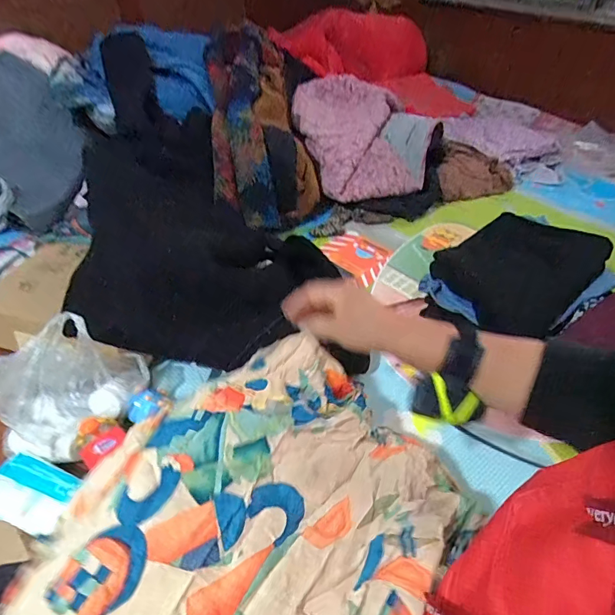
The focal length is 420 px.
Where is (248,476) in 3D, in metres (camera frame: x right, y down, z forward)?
(-0.059, 0.173, 0.411)

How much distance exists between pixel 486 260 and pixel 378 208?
38.8cm

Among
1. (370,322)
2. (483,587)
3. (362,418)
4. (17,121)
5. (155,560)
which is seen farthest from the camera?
(17,121)

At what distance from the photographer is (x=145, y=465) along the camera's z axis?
41.7cm

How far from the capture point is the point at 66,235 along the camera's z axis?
3.462ft

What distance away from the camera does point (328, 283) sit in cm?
45.5

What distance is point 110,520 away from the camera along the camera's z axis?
0.37 m

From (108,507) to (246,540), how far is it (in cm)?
13.5

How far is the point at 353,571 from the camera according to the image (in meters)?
0.36

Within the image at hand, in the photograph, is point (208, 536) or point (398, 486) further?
point (398, 486)

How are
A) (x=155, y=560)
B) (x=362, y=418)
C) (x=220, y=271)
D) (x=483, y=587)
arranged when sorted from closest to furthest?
(x=483, y=587) < (x=155, y=560) < (x=362, y=418) < (x=220, y=271)

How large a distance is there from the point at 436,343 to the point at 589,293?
525mm

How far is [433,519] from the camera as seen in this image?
1.332 ft

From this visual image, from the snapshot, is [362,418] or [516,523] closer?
[516,523]

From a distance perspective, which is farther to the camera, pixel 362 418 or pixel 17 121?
pixel 17 121

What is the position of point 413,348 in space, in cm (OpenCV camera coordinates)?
(10.8, 4.4, 41.6)

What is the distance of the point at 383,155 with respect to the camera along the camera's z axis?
4.052ft

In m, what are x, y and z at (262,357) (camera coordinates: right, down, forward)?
(-0.065, 0.079, 0.632)

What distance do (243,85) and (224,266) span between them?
52.6 cm

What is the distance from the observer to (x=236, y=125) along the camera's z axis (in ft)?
3.65

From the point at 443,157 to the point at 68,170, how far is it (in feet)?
3.69

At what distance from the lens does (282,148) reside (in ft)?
3.86

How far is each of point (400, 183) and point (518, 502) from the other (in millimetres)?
1022
